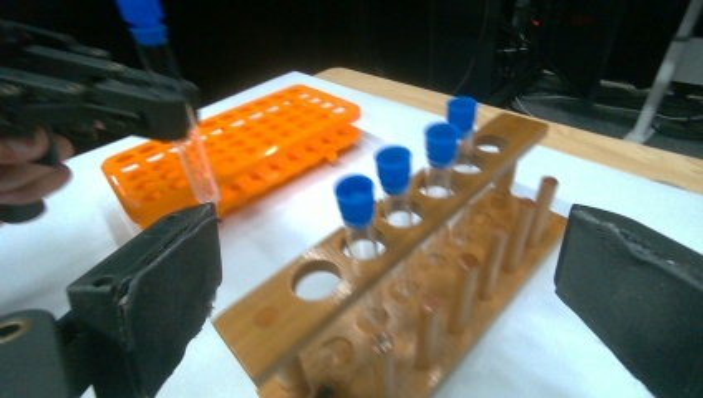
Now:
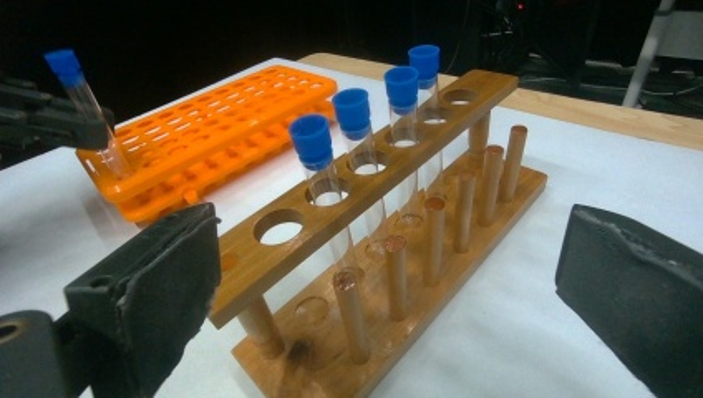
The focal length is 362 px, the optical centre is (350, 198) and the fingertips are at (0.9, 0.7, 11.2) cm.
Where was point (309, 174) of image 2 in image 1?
[347, 227]
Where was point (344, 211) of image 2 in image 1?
[381, 268]
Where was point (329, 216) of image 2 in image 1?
[367, 273]
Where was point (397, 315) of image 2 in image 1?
[423, 365]
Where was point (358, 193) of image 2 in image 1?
[395, 248]
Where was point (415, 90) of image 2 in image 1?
[454, 148]
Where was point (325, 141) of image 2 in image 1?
[370, 206]
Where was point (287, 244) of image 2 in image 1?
[325, 301]
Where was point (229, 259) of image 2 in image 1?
[269, 314]
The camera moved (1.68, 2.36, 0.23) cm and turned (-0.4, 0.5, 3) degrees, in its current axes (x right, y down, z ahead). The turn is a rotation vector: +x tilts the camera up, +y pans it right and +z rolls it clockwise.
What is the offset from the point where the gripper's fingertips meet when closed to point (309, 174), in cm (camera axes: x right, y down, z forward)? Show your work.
Same point in image 1: (347, 227)
Lens distortion: small
Corrected for the turn = (347, 227) rotated by (0.4, -0.5, -3) degrees = (345, 225)
Shift in y = 225 − 174 = 51 px
Pixels from centre = 225 − 198 = 27 px
Depth = (focal length × move down − pixels from centre × move ahead) ÷ shift = (362 × 2.36 − 27 × 0.23) ÷ 51 = (854.32 − 6.21) ÷ 51 = 848.11 ÷ 51 = 16.6 cm
Right of the camera = (x − centre x) × depth ÷ focal length = (309 − 350) × 16.6 ÷ 362 = -1.9 cm
Down from the camera = (y − centre y) × depth ÷ focal length = (174 − 198) × 16.6 ÷ 362 = -1.1 cm
Offset = (right, down, depth) − fingertips = (-1.9, -1.1, 16.6) − (0.9, 0.7, 11.2) = (-2.8, -1.8, 5.4) cm
Would closing now pinch that exact spot? no
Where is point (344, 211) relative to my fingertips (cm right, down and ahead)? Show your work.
Same point in image 1: (381, 268)
Lens distortion: small
Corrected for the turn = (381, 268) rotated by (0.4, -0.5, -3) degrees = (381, 264)
Shift in y = 264 − 211 = 53 px
Pixels from centre = 264 − 198 = 66 px
Depth = (focal length × move down − pixels from centre × move ahead) ÷ shift = (362 × 2.36 − 66 × 0.23) ÷ 53 = (854.32 − 15.18) ÷ 53 = 839.14 ÷ 53 = 15.8 cm
Right of the camera = (x − centre x) × depth ÷ focal length = (344 − 350) × 15.8 ÷ 362 = -0.3 cm
Down from the camera = (y − centre y) × depth ÷ focal length = (211 − 198) × 15.8 ÷ 362 = 0.6 cm
Offset = (right, down, depth) − fingertips = (-0.3, 0.6, 15.8) − (0.9, 0.7, 11.2) = (-1.2, -0.1, 4.6) cm
Would closing now pinch that exact spot? no
